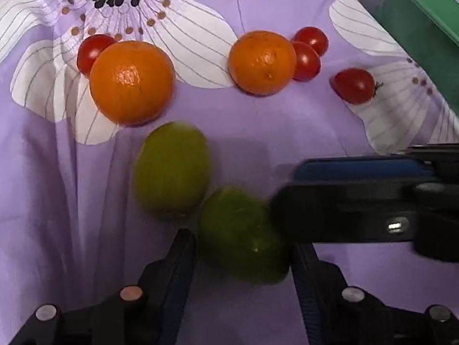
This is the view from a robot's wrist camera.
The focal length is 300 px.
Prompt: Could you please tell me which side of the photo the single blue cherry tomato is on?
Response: The cherry tomato on its own beside an orange is on the left, but it is red rather than blue.

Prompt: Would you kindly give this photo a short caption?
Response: Robot gripper reaching among colourful fruit

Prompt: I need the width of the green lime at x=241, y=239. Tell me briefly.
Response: The real-world width of the green lime at x=241, y=239 is close to 3.8 centimetres.

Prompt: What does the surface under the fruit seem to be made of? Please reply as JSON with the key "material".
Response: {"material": "fabric"}

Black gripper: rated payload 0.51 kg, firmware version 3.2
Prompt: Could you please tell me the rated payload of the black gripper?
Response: The black gripper's rated payload is 0.51 kg.

